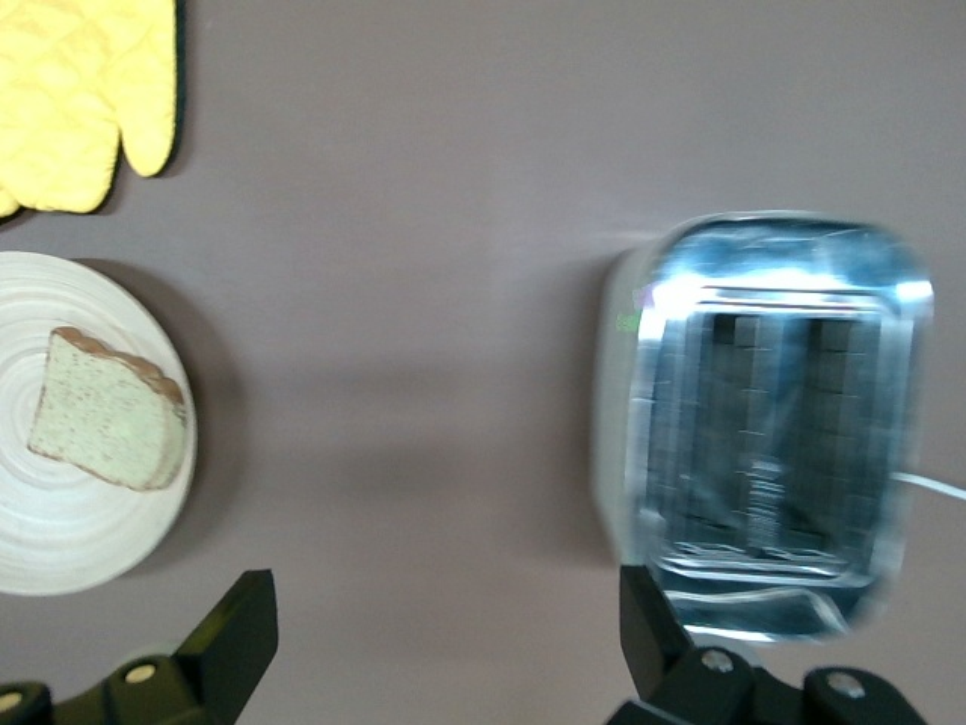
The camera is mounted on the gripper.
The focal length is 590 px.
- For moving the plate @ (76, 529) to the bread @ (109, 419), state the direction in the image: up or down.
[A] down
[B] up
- [B] up
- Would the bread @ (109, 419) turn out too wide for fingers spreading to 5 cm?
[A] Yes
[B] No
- [A] Yes
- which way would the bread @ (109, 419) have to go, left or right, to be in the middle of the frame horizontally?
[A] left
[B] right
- [B] right
